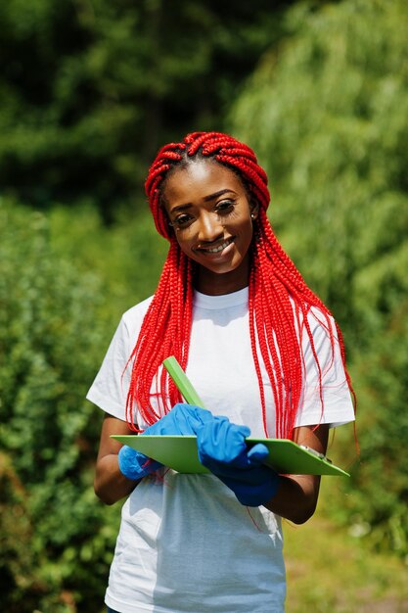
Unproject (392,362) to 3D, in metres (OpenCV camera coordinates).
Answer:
(1.13, 0.34, 5.12)

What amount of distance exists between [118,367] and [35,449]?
187 centimetres

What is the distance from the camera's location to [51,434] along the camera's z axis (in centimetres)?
385

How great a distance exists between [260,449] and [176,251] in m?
0.69

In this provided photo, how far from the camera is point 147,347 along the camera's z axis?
2.00m

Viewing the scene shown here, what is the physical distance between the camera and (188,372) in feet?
6.31

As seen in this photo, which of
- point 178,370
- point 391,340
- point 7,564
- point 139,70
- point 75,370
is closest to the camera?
point 178,370

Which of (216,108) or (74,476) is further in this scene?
(216,108)

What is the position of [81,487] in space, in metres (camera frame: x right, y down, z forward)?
(-0.55, 0.81, 3.83)

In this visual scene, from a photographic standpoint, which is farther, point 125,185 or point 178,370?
point 125,185

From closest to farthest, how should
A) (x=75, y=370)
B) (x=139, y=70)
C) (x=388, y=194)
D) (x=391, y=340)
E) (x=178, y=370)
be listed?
(x=178, y=370)
(x=75, y=370)
(x=391, y=340)
(x=388, y=194)
(x=139, y=70)

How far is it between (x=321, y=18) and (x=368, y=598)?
20.6 feet

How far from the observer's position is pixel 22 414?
3768mm

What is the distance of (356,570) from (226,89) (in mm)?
11681

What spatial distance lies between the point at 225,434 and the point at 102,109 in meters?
18.5

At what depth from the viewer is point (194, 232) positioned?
1947 millimetres

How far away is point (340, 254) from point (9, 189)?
1179cm

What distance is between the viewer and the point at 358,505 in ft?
17.1

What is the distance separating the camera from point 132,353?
6.63 ft

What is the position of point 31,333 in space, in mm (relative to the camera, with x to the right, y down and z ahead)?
(-799, 125, 3982)

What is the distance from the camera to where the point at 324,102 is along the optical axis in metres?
8.31

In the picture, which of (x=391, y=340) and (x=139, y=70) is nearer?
(x=391, y=340)

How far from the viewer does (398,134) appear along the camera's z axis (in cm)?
770
